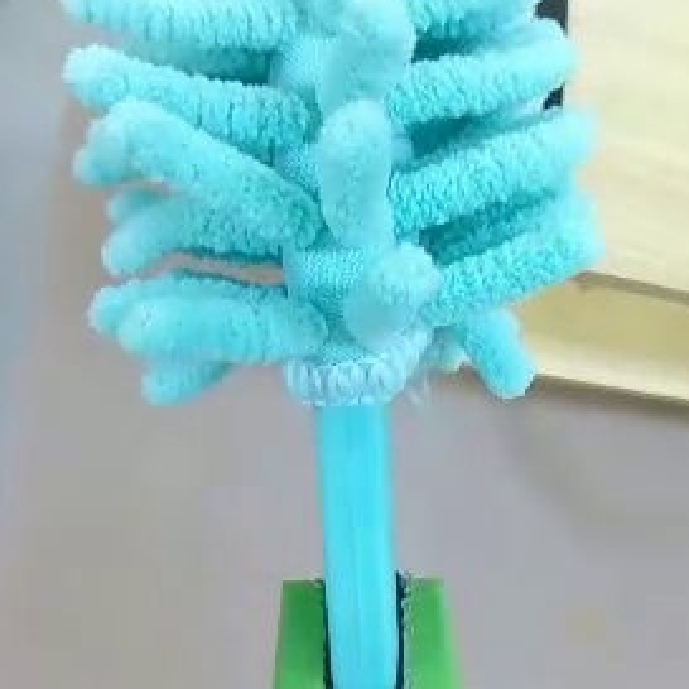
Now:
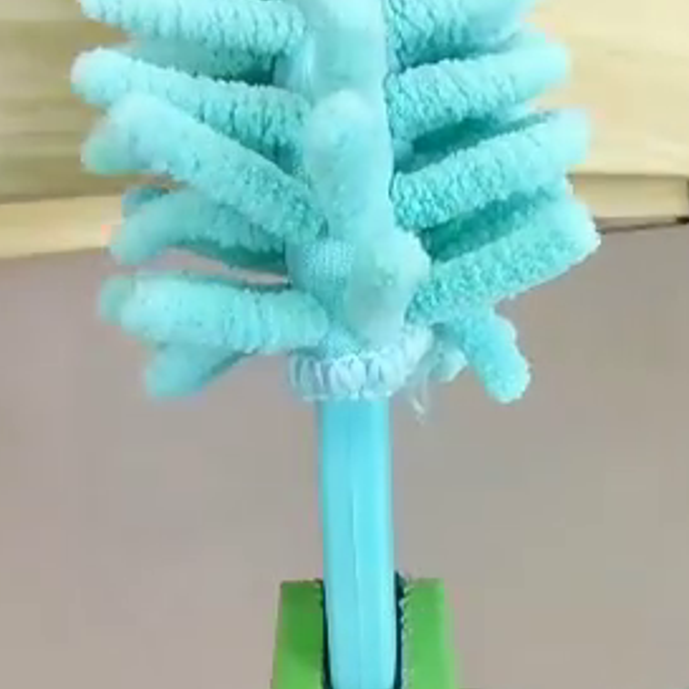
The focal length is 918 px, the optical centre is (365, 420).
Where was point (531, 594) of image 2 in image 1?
out of view
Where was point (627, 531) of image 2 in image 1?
out of view
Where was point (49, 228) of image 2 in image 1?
hidden
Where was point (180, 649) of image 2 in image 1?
out of view
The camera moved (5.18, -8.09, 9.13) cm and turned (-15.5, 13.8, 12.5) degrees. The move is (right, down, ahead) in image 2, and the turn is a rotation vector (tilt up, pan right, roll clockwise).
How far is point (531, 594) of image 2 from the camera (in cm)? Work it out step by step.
In image 1: out of view, so can't triangulate
Depth by eye ~ 65.5 cm
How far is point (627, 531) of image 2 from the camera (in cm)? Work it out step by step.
In image 1: out of view, so can't triangulate
Depth by eye ~ 69.0 cm
